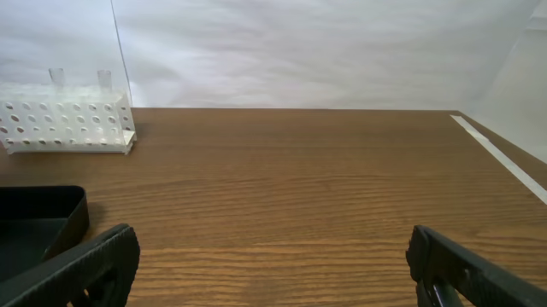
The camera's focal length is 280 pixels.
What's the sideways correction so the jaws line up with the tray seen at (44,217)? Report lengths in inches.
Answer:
10.4 in left
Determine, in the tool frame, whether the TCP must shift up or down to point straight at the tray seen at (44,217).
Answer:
down
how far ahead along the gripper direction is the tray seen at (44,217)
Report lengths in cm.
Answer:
16.9 cm
